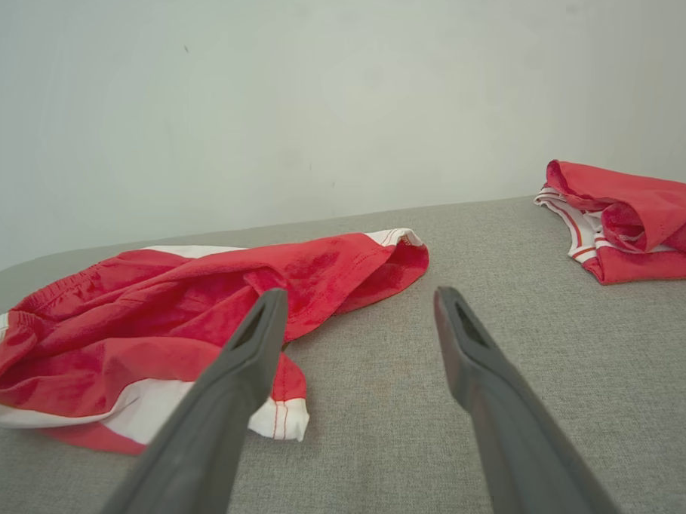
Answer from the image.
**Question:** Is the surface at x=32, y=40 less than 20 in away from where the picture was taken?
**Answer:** No

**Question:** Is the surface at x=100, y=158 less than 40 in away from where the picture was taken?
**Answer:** Yes

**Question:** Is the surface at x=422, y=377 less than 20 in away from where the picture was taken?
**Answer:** Yes

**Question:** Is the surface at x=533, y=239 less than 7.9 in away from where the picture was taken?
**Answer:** No

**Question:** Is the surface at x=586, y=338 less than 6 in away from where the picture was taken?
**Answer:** No

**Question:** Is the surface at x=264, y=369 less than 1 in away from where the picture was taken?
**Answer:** No

